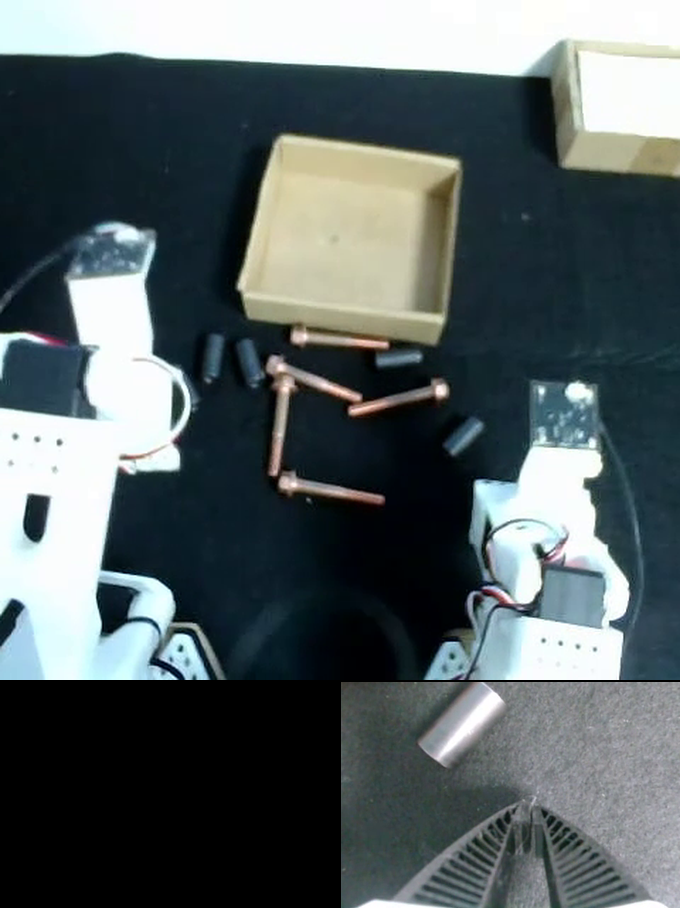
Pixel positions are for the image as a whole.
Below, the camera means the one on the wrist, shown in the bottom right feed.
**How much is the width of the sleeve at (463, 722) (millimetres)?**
About 17 mm

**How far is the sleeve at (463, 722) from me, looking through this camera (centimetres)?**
About 12.7 cm

